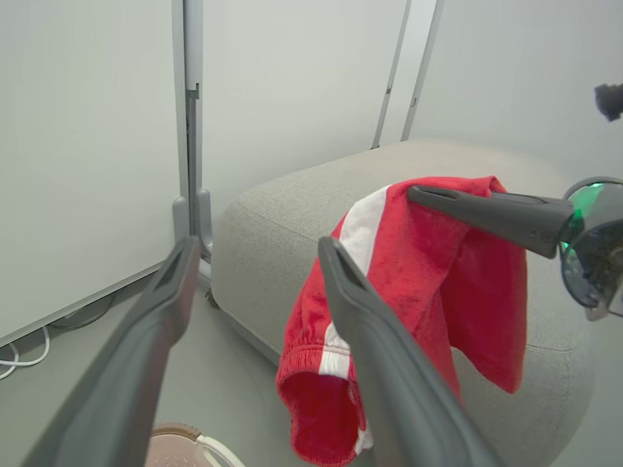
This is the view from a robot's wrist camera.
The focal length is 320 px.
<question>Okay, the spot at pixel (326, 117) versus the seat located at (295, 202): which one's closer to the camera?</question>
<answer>seat located at (295, 202)</answer>
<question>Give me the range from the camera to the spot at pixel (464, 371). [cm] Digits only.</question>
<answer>35.7</answer>
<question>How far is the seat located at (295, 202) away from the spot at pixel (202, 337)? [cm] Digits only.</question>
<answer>39.3</answer>
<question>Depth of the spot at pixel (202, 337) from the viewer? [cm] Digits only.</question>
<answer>69.1</answer>
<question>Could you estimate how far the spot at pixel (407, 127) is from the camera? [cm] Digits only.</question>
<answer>152.3</answer>
